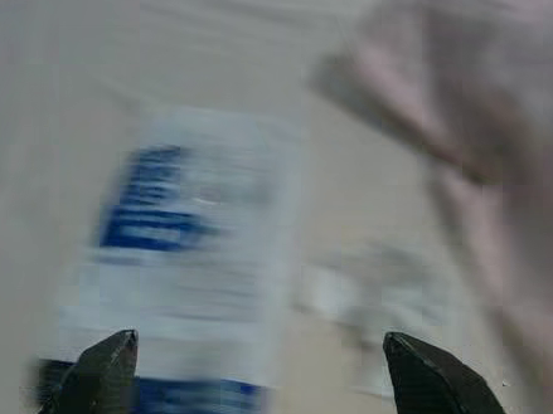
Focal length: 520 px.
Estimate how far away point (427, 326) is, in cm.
34.5
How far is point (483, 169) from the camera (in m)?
0.427
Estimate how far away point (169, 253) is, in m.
0.419
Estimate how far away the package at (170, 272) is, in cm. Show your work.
True size ≈ 17.2 cm
Opposite edges: (82, 258), (286, 292)
Apparent size = sqrt((286 - 82)^2 + (292 - 258)^2) = 207 px
Distance from the camera = focal length * true size / apparent size = 520 * 17.2 / 207 = 43.2 cm
